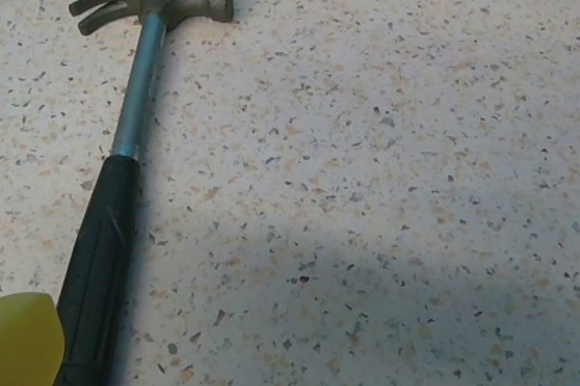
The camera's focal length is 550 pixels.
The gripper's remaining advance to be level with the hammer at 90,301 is 1.9 in.
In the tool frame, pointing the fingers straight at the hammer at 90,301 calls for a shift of 2.7 in to the left and 1.7 in down.
